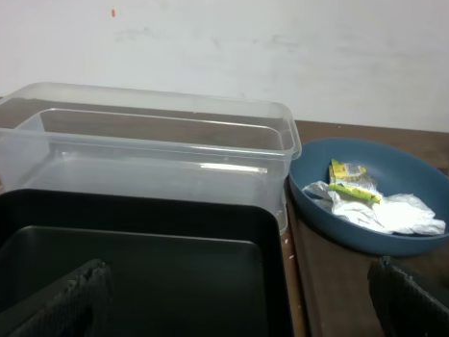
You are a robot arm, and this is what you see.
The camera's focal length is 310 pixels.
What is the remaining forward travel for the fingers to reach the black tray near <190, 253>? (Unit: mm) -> 166 millimeters.
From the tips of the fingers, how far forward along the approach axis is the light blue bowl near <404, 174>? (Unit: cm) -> 30.2 centimeters.
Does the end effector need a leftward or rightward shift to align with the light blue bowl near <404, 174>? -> Right.
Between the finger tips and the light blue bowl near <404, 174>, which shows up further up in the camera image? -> The light blue bowl near <404, 174>.
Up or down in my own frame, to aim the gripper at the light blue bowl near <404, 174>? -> Down.
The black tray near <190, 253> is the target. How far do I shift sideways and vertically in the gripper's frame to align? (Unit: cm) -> Left 4.7 centimeters / down 14.2 centimeters.
